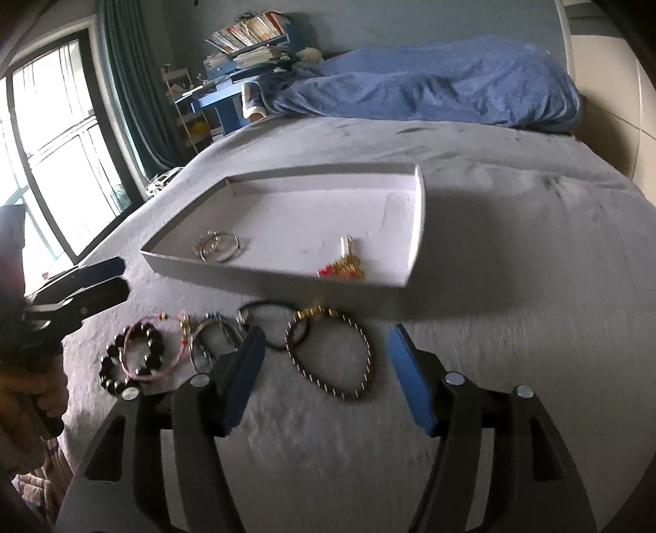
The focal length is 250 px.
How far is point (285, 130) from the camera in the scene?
767 mm

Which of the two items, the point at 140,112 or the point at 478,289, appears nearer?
the point at 478,289

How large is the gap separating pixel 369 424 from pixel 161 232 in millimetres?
309

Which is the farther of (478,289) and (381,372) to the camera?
(478,289)

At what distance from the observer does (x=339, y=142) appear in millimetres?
516

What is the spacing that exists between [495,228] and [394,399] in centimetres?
19.4

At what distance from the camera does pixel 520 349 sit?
0.12 metres

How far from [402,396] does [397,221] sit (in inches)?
6.74

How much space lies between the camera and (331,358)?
5.96 inches

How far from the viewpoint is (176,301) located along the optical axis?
0.720ft

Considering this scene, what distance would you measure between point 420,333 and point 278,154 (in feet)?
1.69

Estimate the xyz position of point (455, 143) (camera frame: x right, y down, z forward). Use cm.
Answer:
(27.3, -26.3, 43.0)

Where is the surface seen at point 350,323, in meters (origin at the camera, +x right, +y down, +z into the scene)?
(0.017, 0.037, 0.167)

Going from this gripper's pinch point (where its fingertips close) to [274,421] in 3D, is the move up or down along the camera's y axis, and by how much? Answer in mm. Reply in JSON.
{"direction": "down", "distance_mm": 51}

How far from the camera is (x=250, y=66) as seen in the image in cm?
99.4

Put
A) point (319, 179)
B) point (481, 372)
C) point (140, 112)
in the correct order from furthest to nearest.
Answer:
point (140, 112) > point (319, 179) > point (481, 372)

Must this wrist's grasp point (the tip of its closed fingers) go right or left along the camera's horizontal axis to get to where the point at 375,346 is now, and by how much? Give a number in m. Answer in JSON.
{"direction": "right", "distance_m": 0.031}

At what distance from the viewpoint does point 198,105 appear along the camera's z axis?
53.40 inches

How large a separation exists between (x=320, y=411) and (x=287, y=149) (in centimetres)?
57.3

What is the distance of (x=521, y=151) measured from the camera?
379 mm

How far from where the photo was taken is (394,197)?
27.5cm

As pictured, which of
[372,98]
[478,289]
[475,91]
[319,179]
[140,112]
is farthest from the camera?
[140,112]

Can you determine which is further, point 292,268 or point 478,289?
point 292,268

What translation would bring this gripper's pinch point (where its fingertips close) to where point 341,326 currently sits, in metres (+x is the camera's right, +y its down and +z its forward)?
(0.010, 0.002, 0.039)

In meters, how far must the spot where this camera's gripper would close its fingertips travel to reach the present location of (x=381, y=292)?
0.04

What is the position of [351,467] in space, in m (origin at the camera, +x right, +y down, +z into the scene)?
(0.013, 0.100, 0.097)

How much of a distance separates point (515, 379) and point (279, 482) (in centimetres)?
14.5
